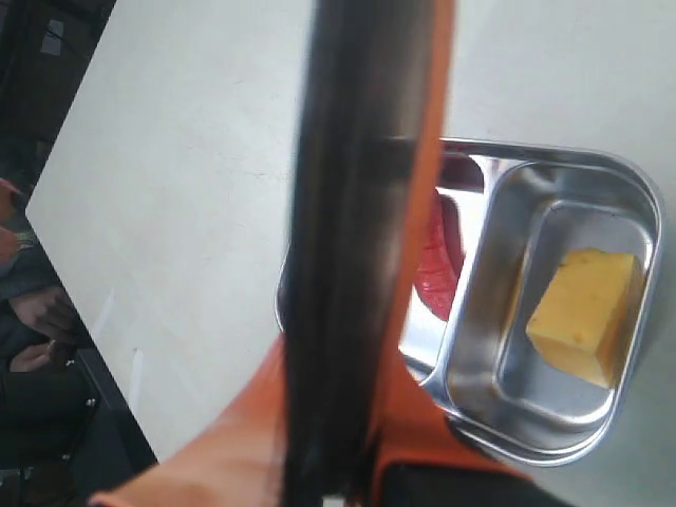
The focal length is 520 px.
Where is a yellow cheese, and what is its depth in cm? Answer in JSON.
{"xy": [574, 327], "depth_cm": 25.6}
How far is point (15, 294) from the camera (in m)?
0.90
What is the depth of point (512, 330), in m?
0.32
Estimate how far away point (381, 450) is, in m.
0.07
